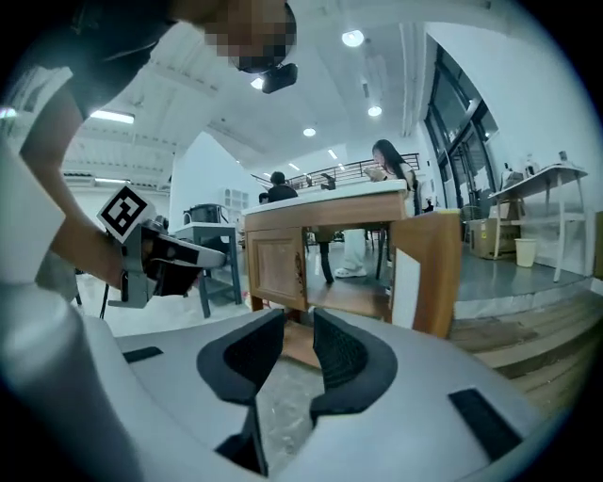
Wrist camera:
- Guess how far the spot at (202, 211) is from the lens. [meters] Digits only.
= 2.27
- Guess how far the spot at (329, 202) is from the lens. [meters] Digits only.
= 0.39
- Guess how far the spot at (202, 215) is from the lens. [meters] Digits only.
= 2.26
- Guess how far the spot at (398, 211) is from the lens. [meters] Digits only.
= 0.30
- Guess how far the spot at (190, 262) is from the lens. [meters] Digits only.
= 0.17
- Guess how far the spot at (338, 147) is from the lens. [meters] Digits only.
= 6.06
